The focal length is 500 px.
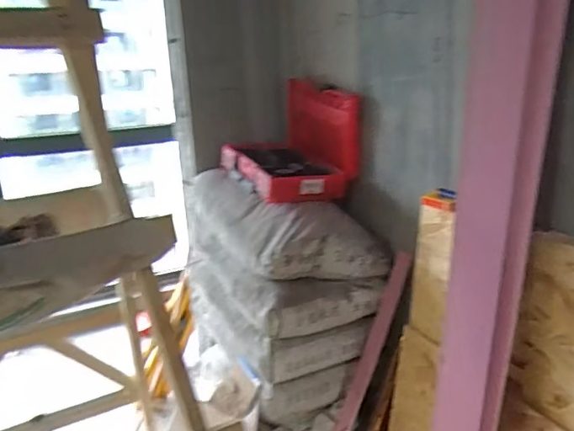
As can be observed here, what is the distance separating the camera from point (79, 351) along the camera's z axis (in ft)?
4.268

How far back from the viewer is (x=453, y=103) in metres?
1.126

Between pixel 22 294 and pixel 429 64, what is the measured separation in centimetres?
97.0

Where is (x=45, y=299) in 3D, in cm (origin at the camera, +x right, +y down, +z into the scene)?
(-35.1, 12.2, 72.5)

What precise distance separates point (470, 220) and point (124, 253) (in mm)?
622

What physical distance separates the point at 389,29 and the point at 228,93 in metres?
0.678

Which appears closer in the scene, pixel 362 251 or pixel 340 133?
pixel 362 251

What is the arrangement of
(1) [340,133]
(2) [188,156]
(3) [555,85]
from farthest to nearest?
(2) [188,156] → (1) [340,133] → (3) [555,85]

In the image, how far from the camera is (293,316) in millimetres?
1240

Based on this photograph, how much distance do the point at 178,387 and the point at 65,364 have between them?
29.09 inches

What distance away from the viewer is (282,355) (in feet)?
4.182

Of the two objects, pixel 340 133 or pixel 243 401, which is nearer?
pixel 243 401

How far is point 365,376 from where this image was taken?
133.8 centimetres

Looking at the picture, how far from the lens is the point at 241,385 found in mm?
1377

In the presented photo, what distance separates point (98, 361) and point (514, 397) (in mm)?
993

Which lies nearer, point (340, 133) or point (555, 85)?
point (555, 85)

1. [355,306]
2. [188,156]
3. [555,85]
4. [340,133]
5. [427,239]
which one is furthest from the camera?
[188,156]

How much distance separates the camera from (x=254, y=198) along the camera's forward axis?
57.25 inches

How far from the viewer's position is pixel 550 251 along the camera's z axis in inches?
35.06

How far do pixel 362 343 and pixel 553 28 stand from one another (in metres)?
0.873

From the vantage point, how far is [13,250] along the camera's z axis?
2.089 ft

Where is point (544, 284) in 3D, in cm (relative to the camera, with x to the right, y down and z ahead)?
(46.8, 12.6, 90.2)

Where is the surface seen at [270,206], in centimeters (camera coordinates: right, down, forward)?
(-4.8, -2.6, 144.3)
